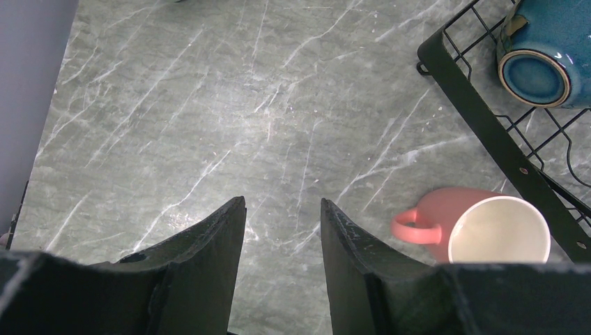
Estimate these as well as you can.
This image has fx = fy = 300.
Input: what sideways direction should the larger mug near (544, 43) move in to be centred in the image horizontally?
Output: left
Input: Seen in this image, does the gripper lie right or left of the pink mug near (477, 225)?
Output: left
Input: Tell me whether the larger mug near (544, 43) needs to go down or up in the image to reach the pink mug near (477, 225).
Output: down
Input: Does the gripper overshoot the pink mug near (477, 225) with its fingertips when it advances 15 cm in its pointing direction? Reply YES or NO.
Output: YES
